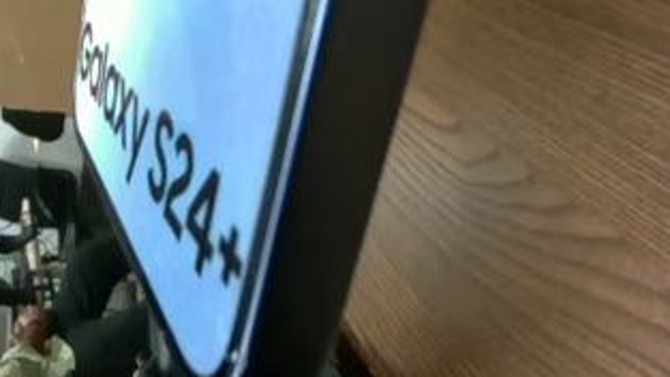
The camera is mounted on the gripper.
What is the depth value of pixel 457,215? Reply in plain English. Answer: The range from the camera to pixel 457,215 is 45.8 cm.
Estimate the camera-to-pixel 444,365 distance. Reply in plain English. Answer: From the viewpoint of this photo, pixel 444,365 is 46.5 cm away.
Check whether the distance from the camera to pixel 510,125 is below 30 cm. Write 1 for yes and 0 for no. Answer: 0
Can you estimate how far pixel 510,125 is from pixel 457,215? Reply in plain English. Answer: Going straight from pixel 457,215 to pixel 510,125 covers 6.9 cm.
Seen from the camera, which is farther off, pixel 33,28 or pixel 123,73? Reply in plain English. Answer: Between pixel 33,28 and pixel 123,73, the object deeper in the scene is pixel 33,28.
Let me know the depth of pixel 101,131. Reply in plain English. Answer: The estimated depth of pixel 101,131 from the camera is 8.3 cm.
